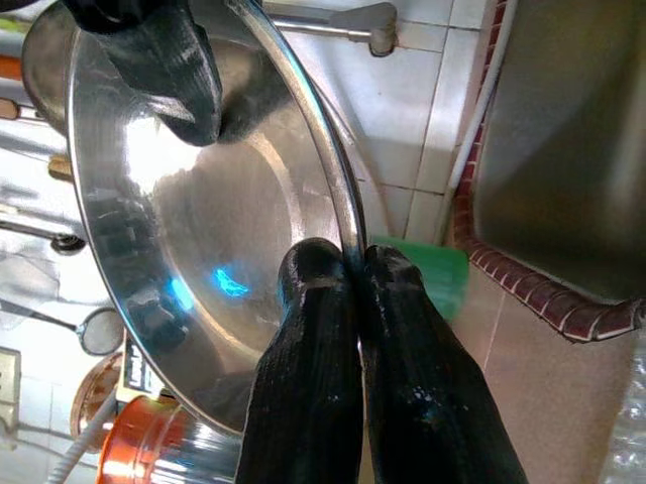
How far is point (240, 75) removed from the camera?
137 mm

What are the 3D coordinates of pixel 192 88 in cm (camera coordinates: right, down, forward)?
(-4.0, -4.6, 12.1)

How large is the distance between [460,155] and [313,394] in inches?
15.76

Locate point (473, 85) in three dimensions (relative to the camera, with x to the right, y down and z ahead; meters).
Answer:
(0.162, -0.173, 0.443)

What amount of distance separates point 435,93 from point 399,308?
0.468 m

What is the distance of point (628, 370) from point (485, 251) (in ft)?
0.649

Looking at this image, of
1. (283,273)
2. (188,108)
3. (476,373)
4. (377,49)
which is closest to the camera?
(476,373)

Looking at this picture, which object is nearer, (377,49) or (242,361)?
(242,361)

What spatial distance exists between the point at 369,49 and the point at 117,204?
390 millimetres

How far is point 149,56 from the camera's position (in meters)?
0.109

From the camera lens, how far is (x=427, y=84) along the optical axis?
0.485 m

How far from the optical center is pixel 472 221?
387mm

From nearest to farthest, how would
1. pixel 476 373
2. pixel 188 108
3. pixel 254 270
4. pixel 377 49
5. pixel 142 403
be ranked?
pixel 476 373, pixel 188 108, pixel 254 270, pixel 142 403, pixel 377 49

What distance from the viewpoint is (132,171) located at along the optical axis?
0.199 meters

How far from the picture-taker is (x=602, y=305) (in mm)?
150

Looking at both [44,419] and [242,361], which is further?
[44,419]

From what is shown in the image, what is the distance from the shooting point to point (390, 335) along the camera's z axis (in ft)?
0.229

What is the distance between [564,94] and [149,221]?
0.378 metres

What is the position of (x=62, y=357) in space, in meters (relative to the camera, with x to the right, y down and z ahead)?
(-0.419, 0.183, 0.638)

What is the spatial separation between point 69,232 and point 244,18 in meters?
0.620

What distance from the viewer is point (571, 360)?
150 mm

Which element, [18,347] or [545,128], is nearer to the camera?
[545,128]

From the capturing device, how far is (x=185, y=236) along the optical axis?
0.660 feet
